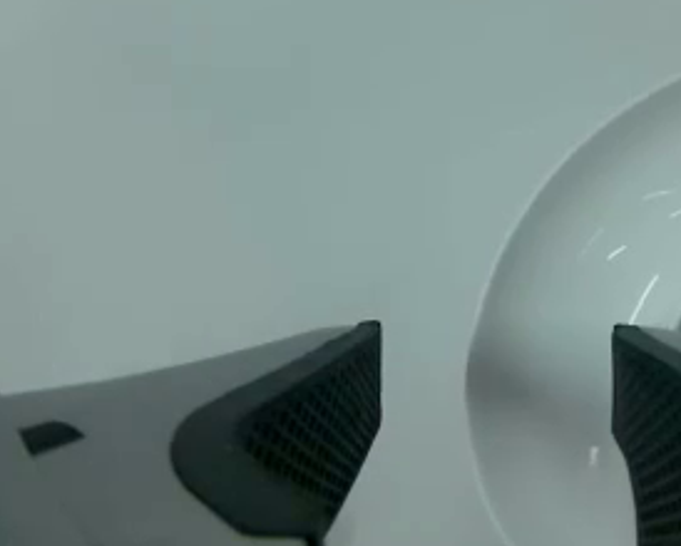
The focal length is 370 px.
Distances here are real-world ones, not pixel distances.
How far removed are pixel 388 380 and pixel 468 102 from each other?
335 mm

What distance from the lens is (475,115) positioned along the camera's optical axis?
1.258 ft

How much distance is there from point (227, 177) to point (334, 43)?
0.672 feet

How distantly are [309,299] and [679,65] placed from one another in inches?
22.71

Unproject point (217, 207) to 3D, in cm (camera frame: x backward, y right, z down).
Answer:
(-46.8, -14.7, -7.2)

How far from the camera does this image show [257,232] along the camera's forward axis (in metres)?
0.459

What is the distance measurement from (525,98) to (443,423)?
399 millimetres

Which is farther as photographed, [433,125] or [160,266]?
[160,266]

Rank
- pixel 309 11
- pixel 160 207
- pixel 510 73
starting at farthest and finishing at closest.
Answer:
pixel 160 207
pixel 309 11
pixel 510 73

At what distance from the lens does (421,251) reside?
41.8 cm

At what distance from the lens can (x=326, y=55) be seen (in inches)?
16.38

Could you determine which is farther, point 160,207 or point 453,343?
point 160,207

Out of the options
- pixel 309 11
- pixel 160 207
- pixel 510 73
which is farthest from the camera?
pixel 160 207

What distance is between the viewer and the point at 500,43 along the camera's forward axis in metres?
0.364

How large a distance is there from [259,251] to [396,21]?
320 mm

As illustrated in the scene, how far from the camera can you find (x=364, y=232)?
0.430 m

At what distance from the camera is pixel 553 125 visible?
0.363 m

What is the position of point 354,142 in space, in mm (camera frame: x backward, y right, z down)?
(-420, 10, -146)

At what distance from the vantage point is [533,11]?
347 mm

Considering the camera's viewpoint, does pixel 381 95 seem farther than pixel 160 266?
No

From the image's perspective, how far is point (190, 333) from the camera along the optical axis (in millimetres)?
494

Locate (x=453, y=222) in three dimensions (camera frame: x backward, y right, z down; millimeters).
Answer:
(-405, 122, -54)

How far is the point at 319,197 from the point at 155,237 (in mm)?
218
